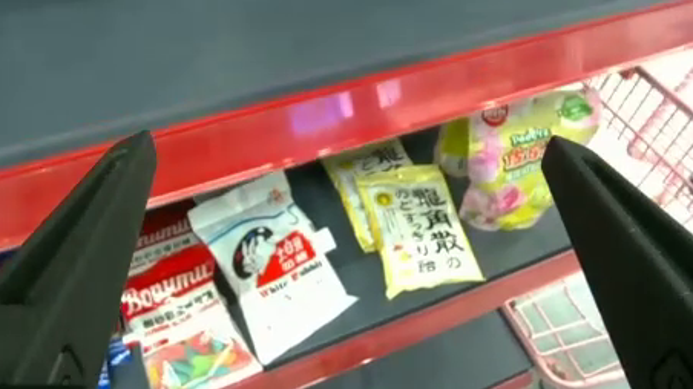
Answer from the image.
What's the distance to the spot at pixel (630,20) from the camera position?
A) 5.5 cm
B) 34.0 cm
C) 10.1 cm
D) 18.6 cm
B
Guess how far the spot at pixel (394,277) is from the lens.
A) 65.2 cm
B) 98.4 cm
A
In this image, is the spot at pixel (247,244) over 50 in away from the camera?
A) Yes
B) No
B
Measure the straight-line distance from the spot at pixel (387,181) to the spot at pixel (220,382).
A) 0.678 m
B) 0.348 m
B
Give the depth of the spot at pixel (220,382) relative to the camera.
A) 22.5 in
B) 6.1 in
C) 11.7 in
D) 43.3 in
A
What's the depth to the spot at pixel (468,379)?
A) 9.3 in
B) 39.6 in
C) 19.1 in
B
